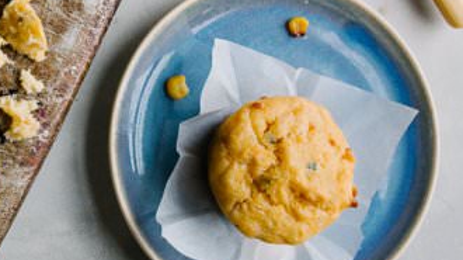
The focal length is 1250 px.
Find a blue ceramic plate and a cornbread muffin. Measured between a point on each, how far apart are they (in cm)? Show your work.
Blue ceramic plate: at (323, 54), depth: about 63.7 cm
Cornbread muffin: at (281, 169), depth: about 59.1 cm
Gap across the image: about 5.9 cm
Depth gap = 63.7 - 59.1 = 4.6 cm
Straight-line distance = sqrt(gap across the image^2 + depth gap^2) = sqrt(5.9^2 + 4.6^2) = 7.5 cm
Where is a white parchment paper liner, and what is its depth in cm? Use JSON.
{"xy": [220, 236], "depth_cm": 61.5}
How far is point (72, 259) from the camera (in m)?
0.639
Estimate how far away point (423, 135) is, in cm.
63.3
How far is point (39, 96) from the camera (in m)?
0.590
